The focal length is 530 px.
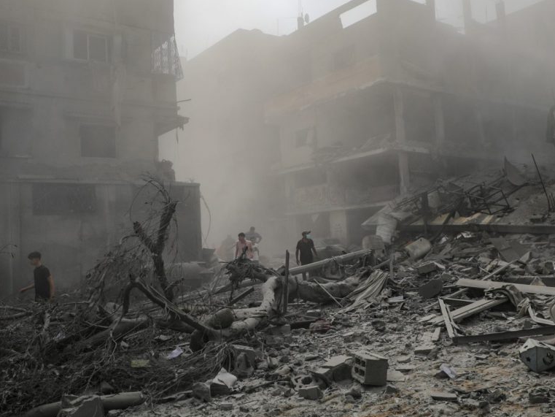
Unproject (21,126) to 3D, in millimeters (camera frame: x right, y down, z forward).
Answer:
(-8300, -2670, 17272)

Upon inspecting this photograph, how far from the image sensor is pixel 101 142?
18754mm

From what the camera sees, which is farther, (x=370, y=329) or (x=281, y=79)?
(x=281, y=79)

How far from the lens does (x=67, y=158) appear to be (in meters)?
17.8

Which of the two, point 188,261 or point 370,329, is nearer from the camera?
point 370,329

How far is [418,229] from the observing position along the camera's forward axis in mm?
16818

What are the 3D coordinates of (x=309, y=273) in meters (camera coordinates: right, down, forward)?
(0.74, 1.47, 11.94)

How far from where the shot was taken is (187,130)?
3525 centimetres

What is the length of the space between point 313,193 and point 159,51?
33.0ft

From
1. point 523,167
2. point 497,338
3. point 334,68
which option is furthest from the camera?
point 334,68

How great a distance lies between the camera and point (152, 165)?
19.3m

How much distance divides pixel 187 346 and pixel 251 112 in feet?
88.6

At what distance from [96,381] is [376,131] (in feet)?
70.0

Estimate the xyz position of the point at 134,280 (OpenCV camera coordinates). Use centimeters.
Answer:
(-183, 92, 683)

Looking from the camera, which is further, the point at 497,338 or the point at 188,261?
the point at 188,261

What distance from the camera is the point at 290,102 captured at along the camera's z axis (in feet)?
93.1

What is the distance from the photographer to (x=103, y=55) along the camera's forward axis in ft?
63.2

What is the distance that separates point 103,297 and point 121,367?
4.49 ft

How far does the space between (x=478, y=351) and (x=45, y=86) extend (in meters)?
16.5

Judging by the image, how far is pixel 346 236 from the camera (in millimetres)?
24328

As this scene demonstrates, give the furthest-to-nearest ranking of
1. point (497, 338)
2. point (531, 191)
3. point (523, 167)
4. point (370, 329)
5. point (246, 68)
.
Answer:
1. point (246, 68)
2. point (523, 167)
3. point (531, 191)
4. point (370, 329)
5. point (497, 338)

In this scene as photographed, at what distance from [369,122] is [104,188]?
13.6 metres

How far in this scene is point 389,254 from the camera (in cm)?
1453
